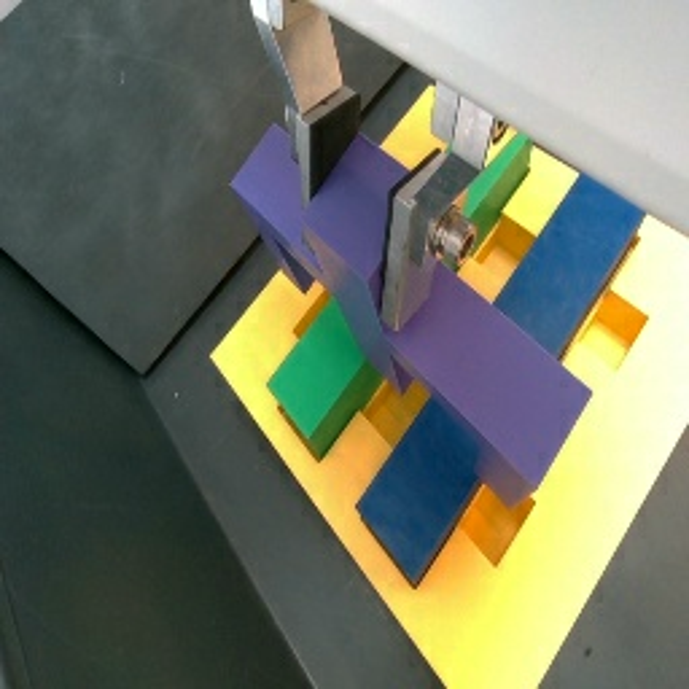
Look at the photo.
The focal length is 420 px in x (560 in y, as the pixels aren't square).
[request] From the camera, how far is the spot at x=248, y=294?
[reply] Close to 37 centimetres.
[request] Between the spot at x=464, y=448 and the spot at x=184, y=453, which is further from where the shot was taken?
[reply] I'd go with the spot at x=184, y=453.
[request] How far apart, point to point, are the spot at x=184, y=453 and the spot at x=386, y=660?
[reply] About 19 centimetres apart.
